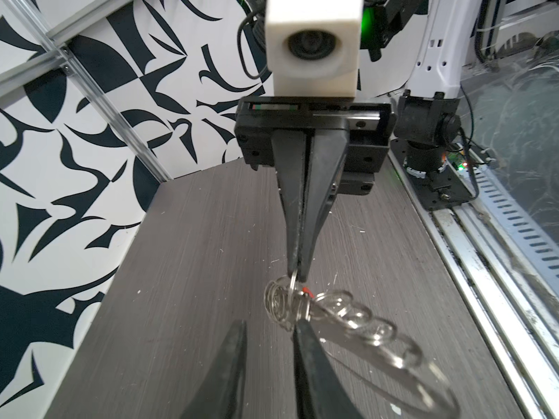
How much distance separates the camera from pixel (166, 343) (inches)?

16.8 in.

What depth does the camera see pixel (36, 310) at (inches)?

18.0 in.

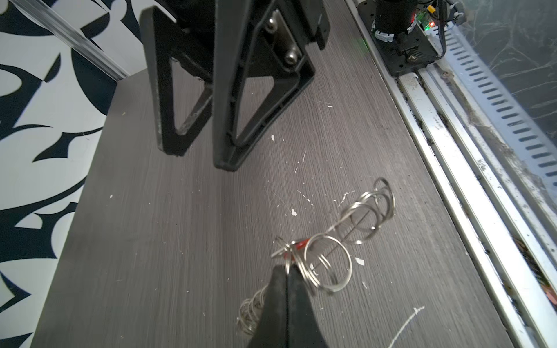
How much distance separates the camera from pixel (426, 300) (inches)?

8.4 in.

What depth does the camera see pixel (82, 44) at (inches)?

22.4 in.

